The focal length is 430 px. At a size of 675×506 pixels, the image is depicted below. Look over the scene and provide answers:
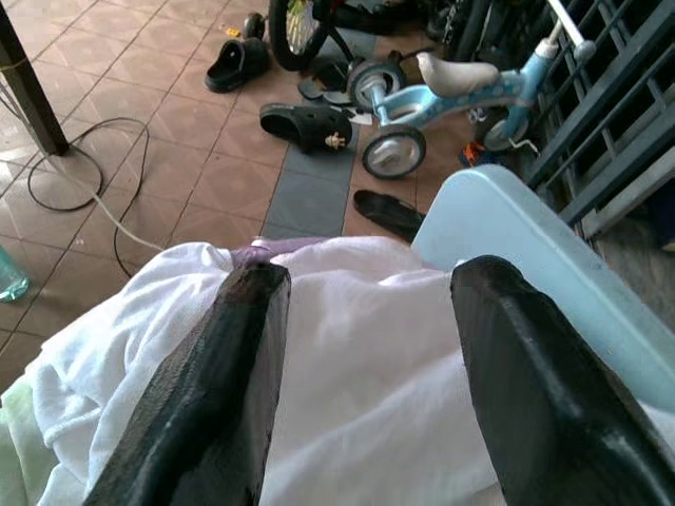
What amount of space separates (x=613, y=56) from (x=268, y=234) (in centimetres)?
92.9

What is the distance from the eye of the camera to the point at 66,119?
1101 mm

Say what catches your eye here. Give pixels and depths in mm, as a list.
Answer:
- white garment [360, 370]: 198 mm

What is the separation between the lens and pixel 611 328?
263 millimetres

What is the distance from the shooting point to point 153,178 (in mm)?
1046

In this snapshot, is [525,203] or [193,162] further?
[193,162]

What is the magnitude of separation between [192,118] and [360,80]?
48.2 centimetres

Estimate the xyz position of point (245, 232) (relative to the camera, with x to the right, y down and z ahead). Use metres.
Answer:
(-0.222, -0.040, 1.005)

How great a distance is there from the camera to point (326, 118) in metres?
1.124

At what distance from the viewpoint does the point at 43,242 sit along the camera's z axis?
92.2 centimetres

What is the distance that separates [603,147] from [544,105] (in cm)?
23.3

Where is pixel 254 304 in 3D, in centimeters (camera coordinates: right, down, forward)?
(-1.5, 1.0, 7.5)

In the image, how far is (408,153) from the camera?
108.4 cm

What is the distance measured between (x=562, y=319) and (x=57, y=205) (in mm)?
1139

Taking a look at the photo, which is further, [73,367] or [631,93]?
[631,93]

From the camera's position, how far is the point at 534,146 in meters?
1.195

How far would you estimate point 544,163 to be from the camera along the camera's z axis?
1.116 meters

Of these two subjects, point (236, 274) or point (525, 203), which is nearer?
point (236, 274)
